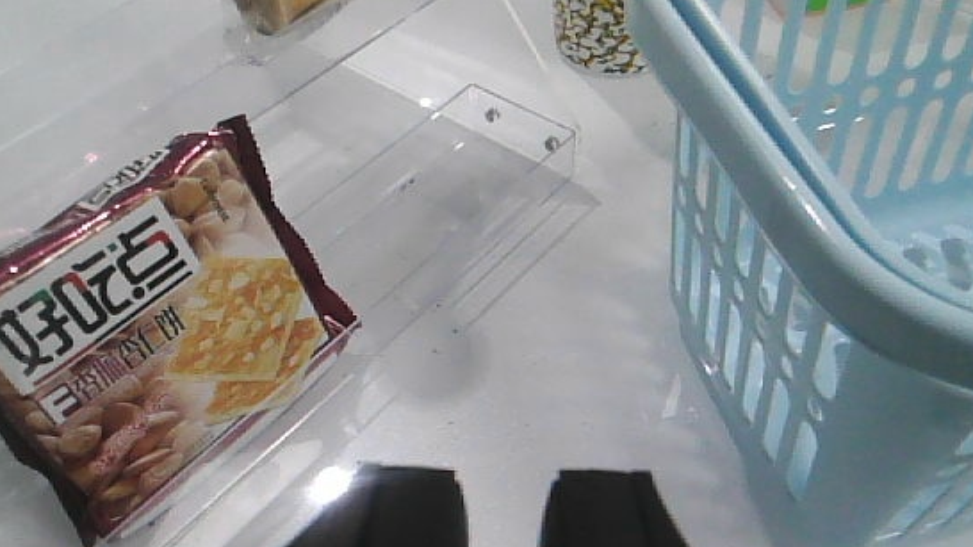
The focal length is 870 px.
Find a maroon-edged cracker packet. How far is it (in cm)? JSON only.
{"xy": [170, 312], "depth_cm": 34.1}
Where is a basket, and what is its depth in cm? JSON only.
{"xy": [874, 268], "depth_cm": 21.2}
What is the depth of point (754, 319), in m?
0.324
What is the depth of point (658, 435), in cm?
39.8
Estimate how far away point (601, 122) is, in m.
0.543
